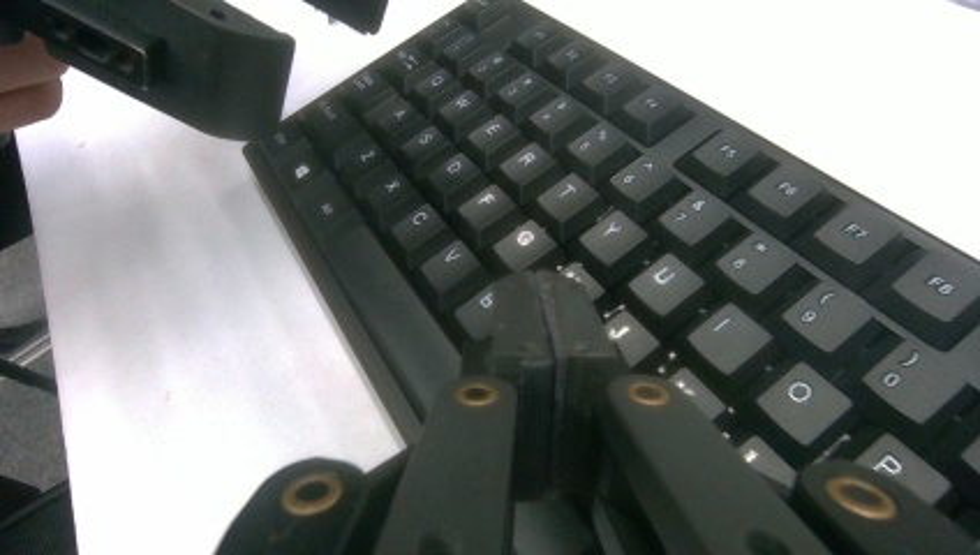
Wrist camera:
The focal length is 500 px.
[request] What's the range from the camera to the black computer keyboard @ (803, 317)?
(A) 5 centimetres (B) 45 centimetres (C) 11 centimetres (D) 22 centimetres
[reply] (C) 11 centimetres
